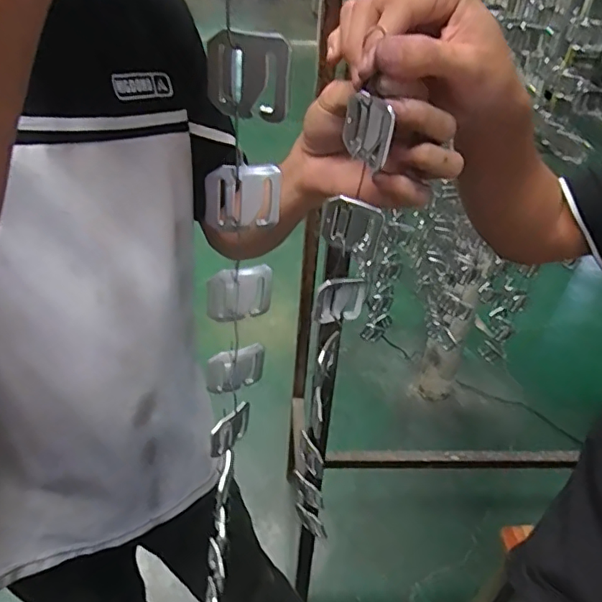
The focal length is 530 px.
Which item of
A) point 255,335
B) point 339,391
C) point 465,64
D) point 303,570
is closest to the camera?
point 465,64

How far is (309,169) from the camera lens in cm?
39.4

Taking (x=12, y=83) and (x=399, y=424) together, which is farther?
(x=399, y=424)

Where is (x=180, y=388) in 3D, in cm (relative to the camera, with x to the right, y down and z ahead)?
(-13.5, 9.8, 59.5)

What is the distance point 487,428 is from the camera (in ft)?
6.16

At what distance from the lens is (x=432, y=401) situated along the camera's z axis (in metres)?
1.91

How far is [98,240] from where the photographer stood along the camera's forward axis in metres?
0.47

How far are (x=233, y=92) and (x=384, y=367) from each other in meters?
1.81

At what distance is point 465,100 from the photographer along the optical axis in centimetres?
32.2

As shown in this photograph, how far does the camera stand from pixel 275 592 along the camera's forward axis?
33.93 inches

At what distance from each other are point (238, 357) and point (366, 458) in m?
0.98

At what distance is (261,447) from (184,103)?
110.9 cm

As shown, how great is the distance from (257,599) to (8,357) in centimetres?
59.7

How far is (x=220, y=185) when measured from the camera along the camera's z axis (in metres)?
0.28

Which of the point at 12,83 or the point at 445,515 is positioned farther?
the point at 445,515

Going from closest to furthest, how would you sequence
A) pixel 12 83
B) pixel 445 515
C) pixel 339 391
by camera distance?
pixel 12 83 < pixel 445 515 < pixel 339 391

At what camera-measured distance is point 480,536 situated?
5.029 feet

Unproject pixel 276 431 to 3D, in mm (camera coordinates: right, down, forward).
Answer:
(-66, 360, 1462)

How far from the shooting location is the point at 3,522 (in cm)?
51.5

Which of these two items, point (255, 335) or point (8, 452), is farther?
point (255, 335)

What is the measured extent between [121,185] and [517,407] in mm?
1896

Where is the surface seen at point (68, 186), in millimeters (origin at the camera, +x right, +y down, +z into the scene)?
(-194, -96, 441)

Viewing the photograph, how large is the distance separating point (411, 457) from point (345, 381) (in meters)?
0.80
